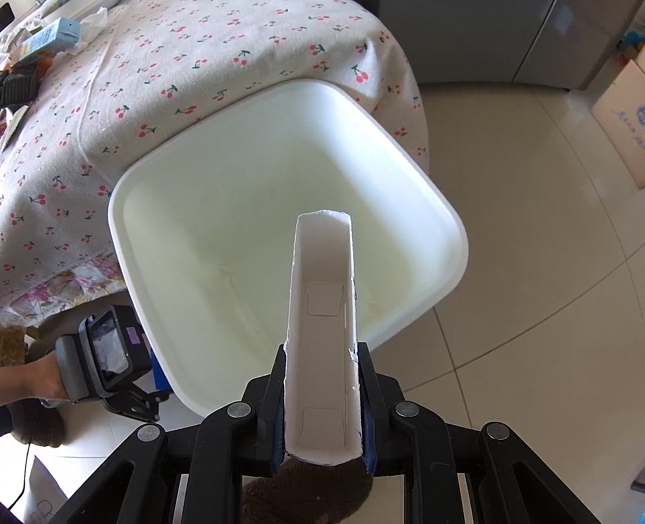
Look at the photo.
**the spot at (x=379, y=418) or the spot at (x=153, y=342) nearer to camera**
spot at (x=379, y=418)

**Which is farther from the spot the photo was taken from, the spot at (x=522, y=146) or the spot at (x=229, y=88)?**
spot at (x=522, y=146)

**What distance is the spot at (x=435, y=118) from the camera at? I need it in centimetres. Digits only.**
53.6

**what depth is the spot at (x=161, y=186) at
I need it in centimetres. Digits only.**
23.7

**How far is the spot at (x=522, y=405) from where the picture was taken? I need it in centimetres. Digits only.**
39.7

